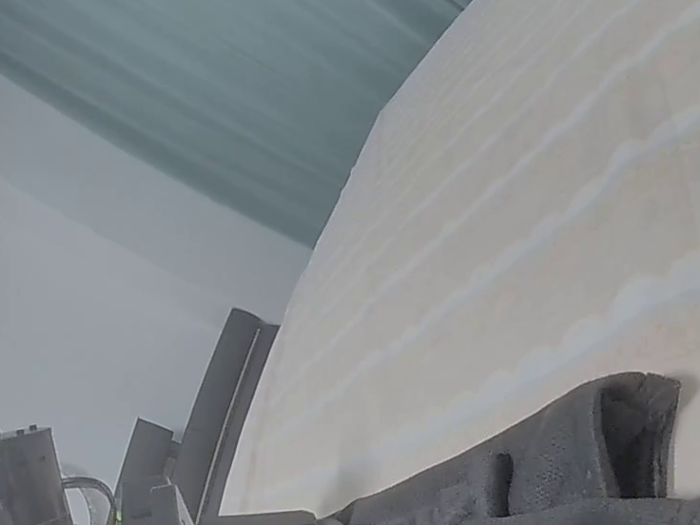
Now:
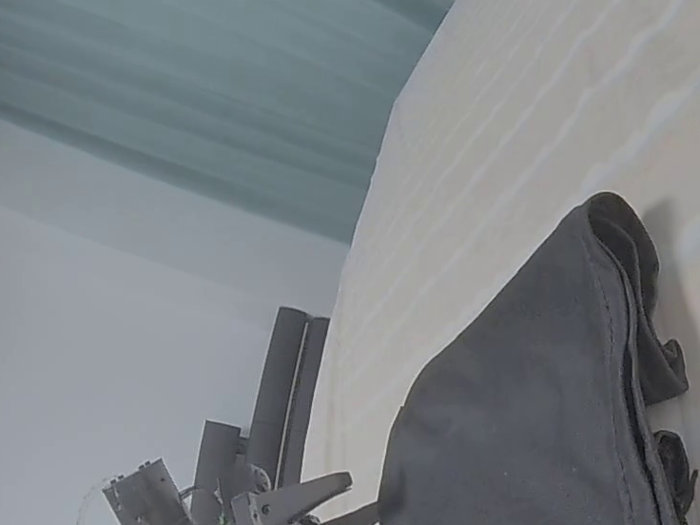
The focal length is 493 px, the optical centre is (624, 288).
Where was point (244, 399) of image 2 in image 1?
[182, 403]
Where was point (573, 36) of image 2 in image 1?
[608, 64]
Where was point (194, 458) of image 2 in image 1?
[121, 456]
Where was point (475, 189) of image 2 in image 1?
[446, 249]
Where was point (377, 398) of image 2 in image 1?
[299, 482]
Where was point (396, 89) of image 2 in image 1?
[386, 99]
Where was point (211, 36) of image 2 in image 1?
[202, 13]
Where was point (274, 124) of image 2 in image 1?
[254, 116]
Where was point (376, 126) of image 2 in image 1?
[359, 135]
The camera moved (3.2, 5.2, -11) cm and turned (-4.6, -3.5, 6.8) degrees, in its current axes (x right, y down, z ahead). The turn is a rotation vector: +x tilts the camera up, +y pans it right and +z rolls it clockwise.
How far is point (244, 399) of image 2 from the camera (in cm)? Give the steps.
Same point in image 1: (182, 403)
Lens distortion: too large to triangulate
Estimated depth: about 204.8 cm
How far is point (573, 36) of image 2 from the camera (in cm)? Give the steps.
Same point in image 1: (608, 64)
Lens distortion: too large to triangulate
Estimated depth: about 37.9 cm
